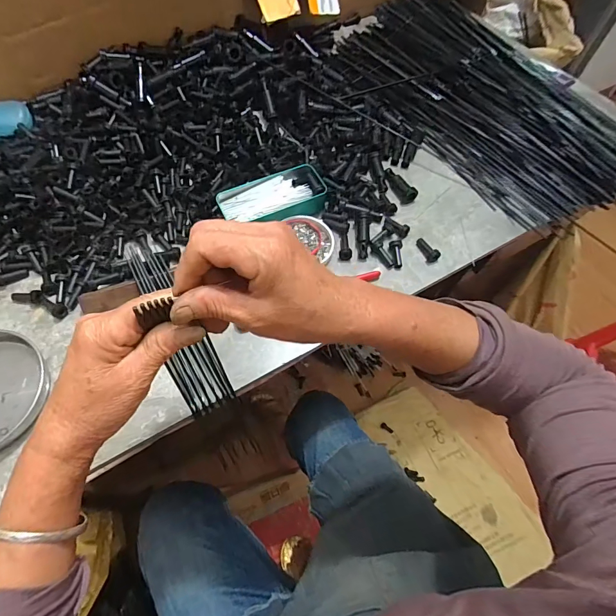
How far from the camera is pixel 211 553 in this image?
0.552 meters

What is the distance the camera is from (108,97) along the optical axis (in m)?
0.603

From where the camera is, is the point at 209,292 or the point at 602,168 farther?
the point at 602,168

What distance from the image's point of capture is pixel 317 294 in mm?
240

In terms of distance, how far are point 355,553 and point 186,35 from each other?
91.6 centimetres

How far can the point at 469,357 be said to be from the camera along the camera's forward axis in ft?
0.967

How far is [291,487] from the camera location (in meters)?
1.135

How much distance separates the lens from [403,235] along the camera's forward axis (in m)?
0.564

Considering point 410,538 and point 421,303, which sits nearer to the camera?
point 421,303

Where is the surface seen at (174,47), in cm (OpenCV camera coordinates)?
(-24.9, -48.1, 69.1)

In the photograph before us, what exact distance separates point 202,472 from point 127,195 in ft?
2.879

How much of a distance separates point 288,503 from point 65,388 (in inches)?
40.96

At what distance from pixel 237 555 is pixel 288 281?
1.729 ft

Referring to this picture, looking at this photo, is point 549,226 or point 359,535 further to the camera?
point 549,226

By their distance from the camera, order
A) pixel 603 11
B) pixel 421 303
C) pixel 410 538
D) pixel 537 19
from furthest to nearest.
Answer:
1. pixel 603 11
2. pixel 537 19
3. pixel 410 538
4. pixel 421 303

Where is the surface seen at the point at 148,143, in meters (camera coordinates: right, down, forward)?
(-0.252, -0.259, 0.586)

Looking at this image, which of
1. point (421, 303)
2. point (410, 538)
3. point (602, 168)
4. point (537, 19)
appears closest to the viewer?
point (421, 303)

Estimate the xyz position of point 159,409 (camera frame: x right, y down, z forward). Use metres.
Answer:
(-0.171, 0.115, 0.425)

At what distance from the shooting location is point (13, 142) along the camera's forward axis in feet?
1.841

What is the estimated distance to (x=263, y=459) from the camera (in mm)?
1164

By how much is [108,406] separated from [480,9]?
1.163 m

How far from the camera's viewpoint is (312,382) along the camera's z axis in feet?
4.414

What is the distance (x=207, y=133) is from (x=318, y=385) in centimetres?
93.7
